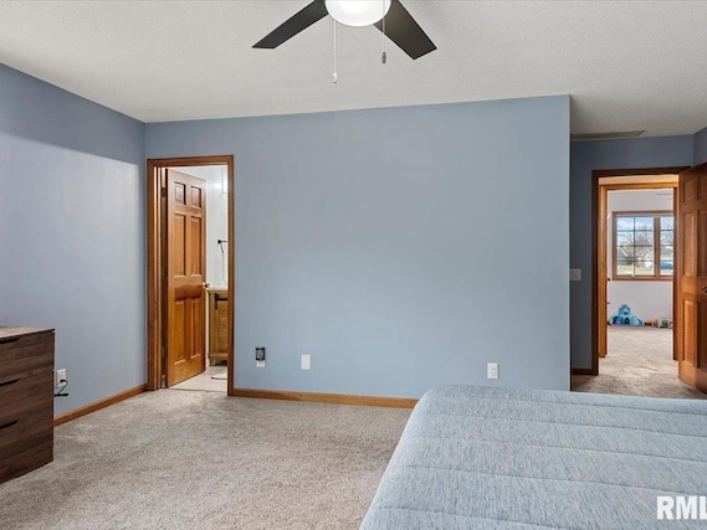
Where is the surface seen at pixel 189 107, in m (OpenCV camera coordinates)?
(-1.30, -1.25, 4.22)

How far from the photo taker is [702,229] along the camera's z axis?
4.66 meters

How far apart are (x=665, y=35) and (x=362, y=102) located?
205 centimetres

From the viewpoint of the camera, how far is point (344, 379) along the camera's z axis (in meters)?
4.32

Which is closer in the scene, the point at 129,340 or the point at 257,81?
the point at 257,81

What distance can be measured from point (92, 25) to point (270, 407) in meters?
2.84

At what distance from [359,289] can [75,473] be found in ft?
7.49

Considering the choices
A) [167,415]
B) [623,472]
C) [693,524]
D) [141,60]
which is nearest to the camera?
[693,524]

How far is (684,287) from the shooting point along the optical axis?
16.8 feet

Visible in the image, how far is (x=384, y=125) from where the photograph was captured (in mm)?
4239

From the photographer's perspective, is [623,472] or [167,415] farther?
[167,415]

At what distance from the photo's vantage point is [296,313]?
4405 millimetres

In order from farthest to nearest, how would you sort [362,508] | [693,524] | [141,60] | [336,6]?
[141,60]
[362,508]
[336,6]
[693,524]

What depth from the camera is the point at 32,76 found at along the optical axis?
3512mm

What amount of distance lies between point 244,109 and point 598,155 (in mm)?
3548

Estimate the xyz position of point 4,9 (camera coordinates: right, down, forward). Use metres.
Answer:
(-1.67, -1.23, 2.57)

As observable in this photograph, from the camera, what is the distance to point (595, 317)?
5.37m

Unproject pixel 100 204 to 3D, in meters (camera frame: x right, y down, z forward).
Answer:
(-1.97, -0.47, 4.16)

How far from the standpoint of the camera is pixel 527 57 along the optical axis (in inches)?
123

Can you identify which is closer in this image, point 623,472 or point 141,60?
point 623,472

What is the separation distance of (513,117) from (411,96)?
31.2 inches

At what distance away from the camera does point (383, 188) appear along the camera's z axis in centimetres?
424

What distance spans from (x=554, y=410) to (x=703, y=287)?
3661 millimetres
